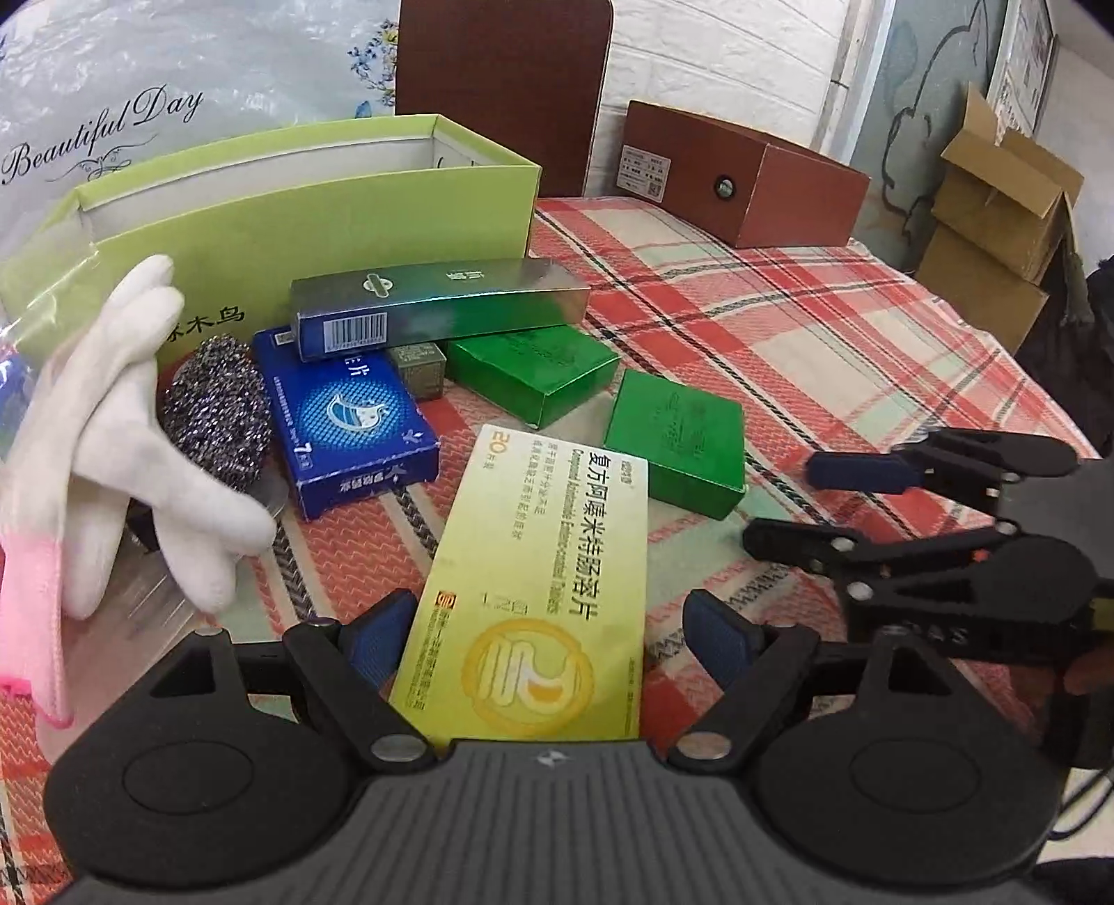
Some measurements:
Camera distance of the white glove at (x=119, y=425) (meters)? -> approximately 0.108 m
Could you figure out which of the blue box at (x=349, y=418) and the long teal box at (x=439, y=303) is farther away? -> the long teal box
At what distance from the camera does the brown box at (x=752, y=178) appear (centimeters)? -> approximately 38.1 cm
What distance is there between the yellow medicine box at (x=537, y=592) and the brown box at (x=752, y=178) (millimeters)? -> approximately 421 mm
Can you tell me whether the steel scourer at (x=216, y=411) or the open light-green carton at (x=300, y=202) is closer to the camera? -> the steel scourer
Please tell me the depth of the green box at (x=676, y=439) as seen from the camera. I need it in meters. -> approximately 0.210 m
